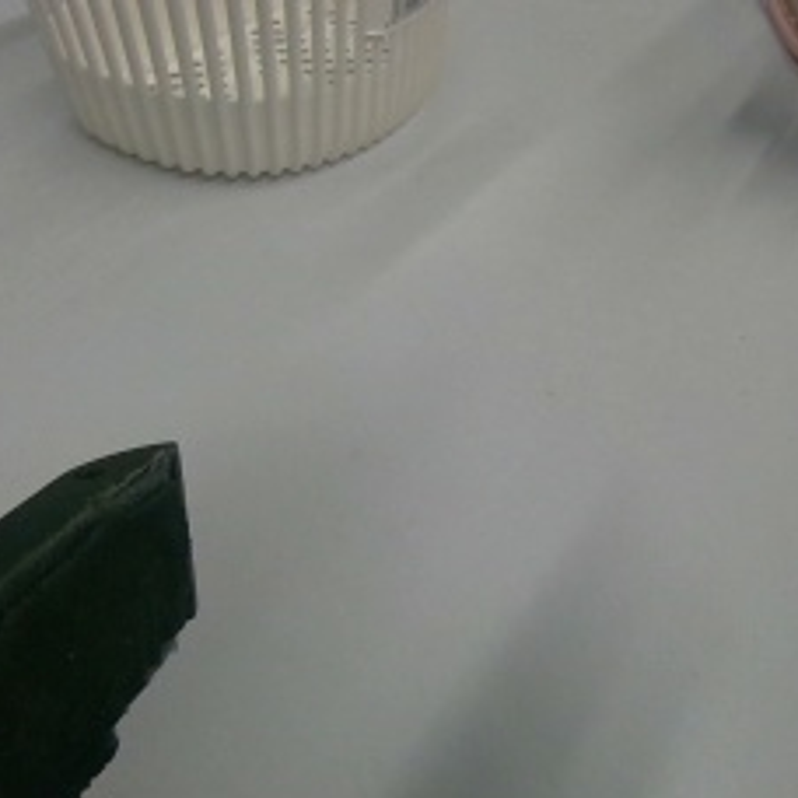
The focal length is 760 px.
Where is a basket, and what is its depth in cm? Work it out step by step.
Position in the image: (316, 71)
Edges: (64, 87), (432, 87)
Size in pixels = 432 - 64 = 368 px
Physical size ≈ 12.5 cm
Distance = focal length · physical size / size in pixels = 760 · 12.5 / 368 = 25.8 cm
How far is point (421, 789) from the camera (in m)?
0.15
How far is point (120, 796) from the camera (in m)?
0.15
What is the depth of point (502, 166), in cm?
29.0
